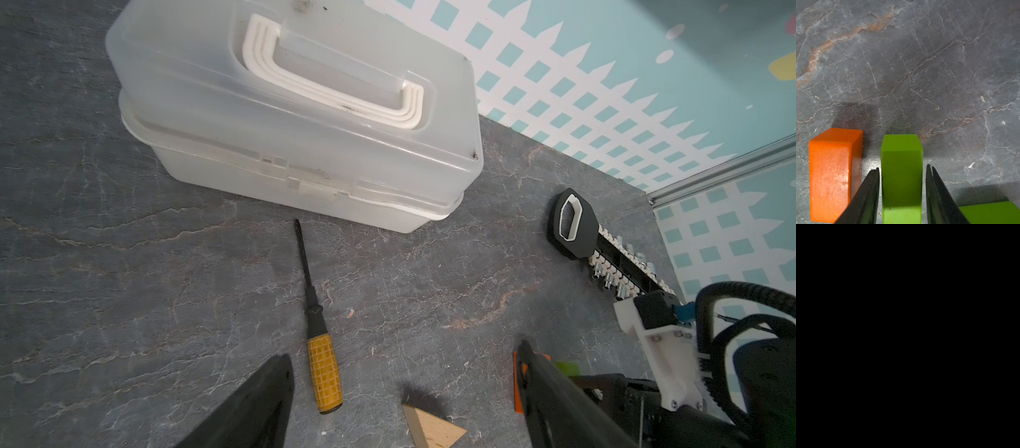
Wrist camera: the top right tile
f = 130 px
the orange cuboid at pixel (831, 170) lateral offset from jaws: 5.3cm to the left
